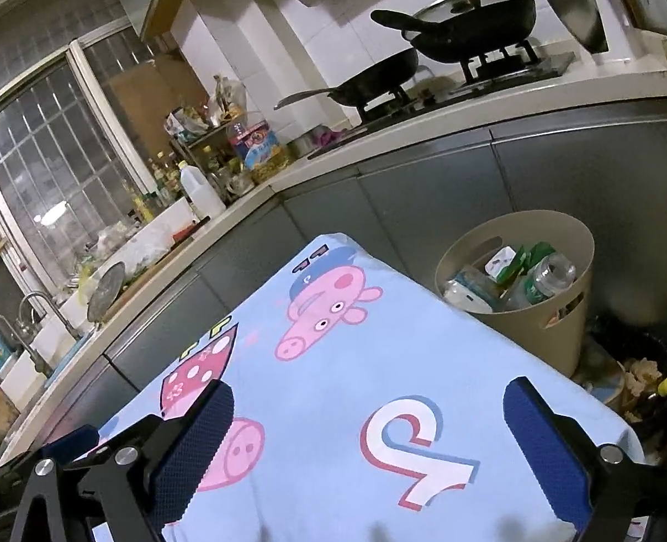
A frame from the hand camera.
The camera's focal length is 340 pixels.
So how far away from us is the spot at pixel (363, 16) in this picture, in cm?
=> Close to 99.1 centimetres.
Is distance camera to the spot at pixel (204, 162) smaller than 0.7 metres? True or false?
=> False
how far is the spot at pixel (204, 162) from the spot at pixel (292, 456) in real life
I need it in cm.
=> It comes to 134.5 centimetres.
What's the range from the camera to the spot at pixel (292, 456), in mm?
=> Maybe 291 millimetres.
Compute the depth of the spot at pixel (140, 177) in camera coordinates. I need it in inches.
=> The camera is 54.3 inches from the spot at pixel (140, 177).
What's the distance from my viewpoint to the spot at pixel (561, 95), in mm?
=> That's 383 millimetres.
